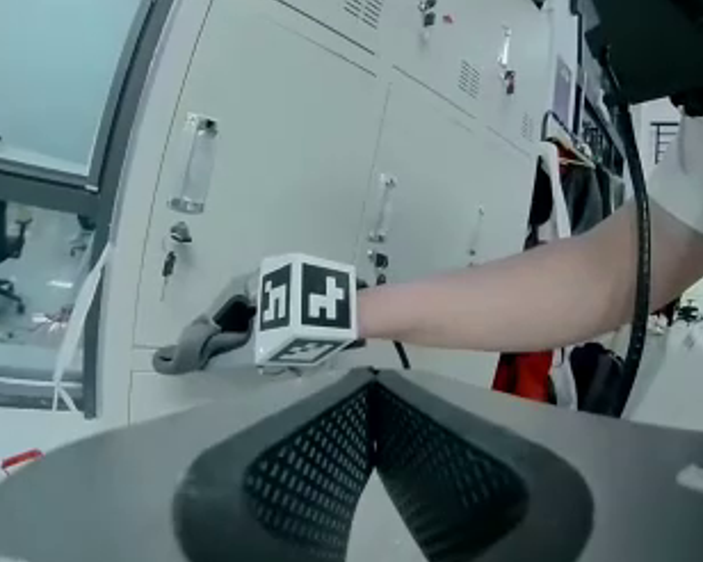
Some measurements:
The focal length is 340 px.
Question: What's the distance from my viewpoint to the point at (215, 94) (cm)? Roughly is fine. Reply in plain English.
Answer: The point at (215, 94) sits about 34 centimetres away.

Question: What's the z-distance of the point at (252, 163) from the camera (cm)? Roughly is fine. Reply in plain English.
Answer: That's 40 centimetres.

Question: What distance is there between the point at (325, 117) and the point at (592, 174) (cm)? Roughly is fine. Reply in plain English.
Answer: ~153 centimetres

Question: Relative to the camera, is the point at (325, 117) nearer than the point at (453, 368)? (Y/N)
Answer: Y

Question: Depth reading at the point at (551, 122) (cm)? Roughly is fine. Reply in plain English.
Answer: Somewhere near 133 centimetres.

